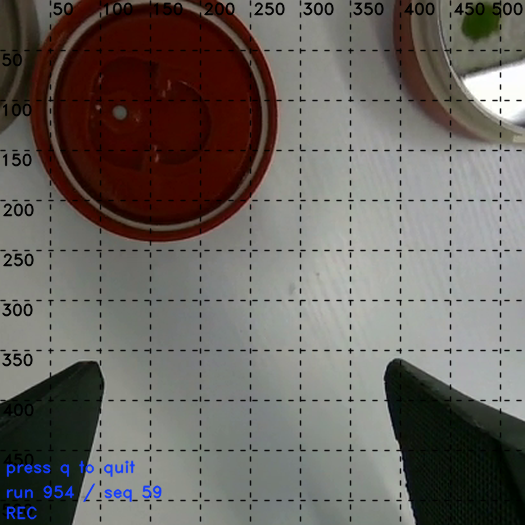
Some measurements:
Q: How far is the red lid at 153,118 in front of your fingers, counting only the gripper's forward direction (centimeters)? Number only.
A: 14.8
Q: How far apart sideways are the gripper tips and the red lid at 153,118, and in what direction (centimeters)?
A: left by 4.3
